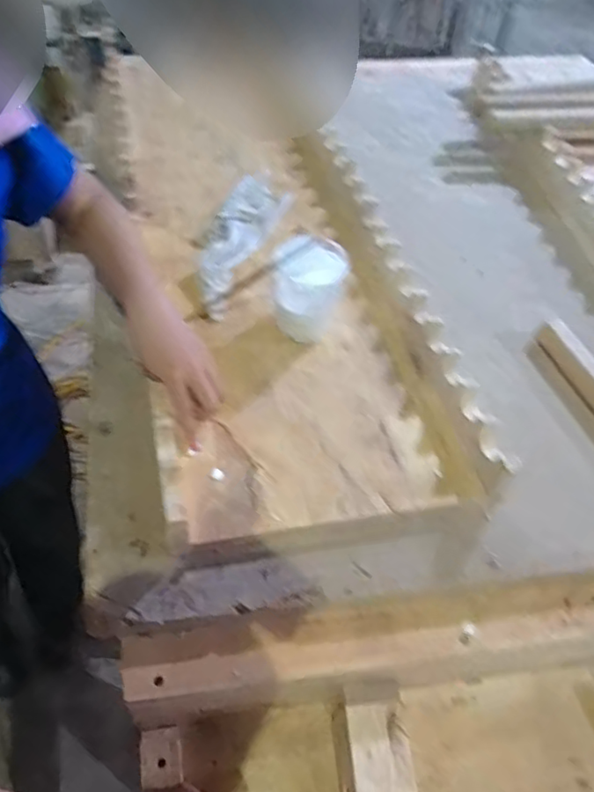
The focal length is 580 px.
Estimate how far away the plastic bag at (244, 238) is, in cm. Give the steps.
Endpoints: (286, 192), (208, 319)
Actual span ≈ 20.9 cm
Apparent span = √((286 − 208)² + (319 − 192)²) = 149 px
Depth = focal length × actual span ÷ apparent span = 580 × 20.9 ÷ 149 = 81.4 cm
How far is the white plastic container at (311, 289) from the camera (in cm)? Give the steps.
Endpoints: (311, 235), (311, 343)
Actual span ≈ 13.0 cm
Apparent span = 343 − 235 = 108 px
Depth = focal length × actual span ÷ apparent span = 580 × 13.0 ÷ 108 = 69.8 cm
